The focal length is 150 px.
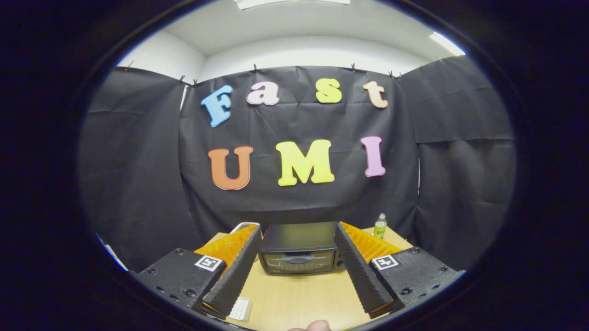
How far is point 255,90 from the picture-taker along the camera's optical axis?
35.22 inches

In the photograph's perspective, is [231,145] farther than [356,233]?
Yes

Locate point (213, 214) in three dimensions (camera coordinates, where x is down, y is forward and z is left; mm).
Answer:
(332, 861, 573)

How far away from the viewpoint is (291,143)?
0.910 meters

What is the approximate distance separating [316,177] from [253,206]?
0.436 metres

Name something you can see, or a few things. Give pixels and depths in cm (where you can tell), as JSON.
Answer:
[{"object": "small green-labelled bottle", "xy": [380, 226], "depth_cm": 58.2}, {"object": "food", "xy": [313, 326]}, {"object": "wooden table", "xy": [299, 299]}, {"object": "black toaster oven", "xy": [299, 248], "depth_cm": 43.4}]

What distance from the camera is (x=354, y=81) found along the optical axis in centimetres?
92.1

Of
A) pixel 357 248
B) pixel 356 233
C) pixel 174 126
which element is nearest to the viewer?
pixel 357 248

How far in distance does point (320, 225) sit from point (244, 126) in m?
0.802

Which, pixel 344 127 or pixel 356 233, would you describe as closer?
pixel 356 233

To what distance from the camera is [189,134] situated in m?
0.845

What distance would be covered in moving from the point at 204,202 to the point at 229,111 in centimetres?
73.5

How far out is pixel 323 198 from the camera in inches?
34.94

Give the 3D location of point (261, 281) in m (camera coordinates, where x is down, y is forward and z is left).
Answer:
(0.494, 0.420, 0.146)

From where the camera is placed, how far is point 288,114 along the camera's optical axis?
0.899m

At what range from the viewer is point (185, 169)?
827mm

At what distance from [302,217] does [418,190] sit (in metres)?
0.930

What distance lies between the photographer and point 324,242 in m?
0.465
